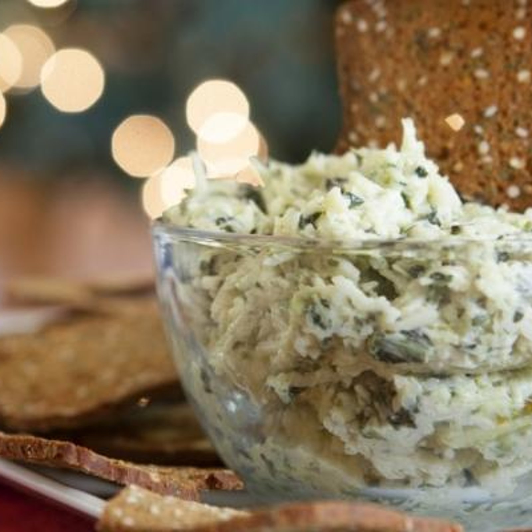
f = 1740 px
Prompt: Width across the green herb fleck located at (401, 347), please. Answer in a sentence.
Response: Edge to edge, the green herb fleck located at (401, 347) spans 6 mm.

Prompt: Compute the depth of the whole grain cracker located at (150, 436) in camera coordinates. Answer in a sentence.
Response: The depth of the whole grain cracker located at (150, 436) is 462 mm.

Prompt: Depth of the green herb fleck located at (401, 347) from the viewer? Answer in a sentence.
Response: Seen from the camera, the green herb fleck located at (401, 347) lies at a depth of 364 mm.

Prompt: how long is the green herb fleck located at (401, 347) actually, not in the image
Answer in a sentence.
Response: The span of the green herb fleck located at (401, 347) along its longest direction is 13 mm.

